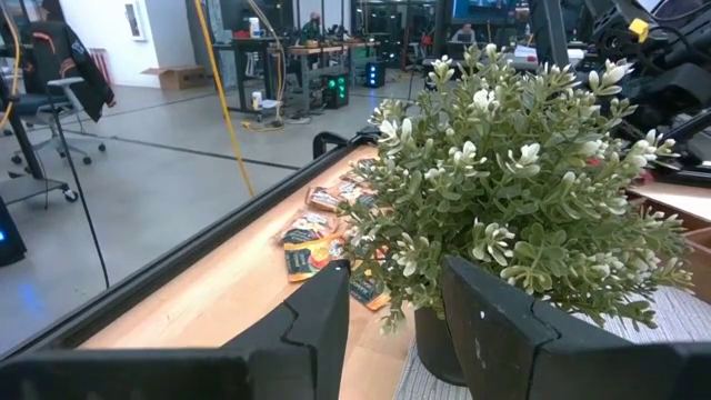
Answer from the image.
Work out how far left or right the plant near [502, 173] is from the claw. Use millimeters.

54 millimeters to the right

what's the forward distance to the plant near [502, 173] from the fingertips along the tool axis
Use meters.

About 0.058 meters

